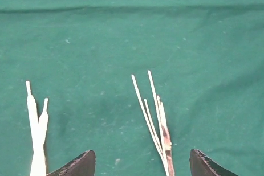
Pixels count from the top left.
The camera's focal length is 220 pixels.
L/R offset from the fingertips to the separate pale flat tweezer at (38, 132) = left 13 cm
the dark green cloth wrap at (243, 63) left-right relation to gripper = right
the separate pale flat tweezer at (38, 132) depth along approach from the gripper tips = 9 cm
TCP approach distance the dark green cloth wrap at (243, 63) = 15 cm
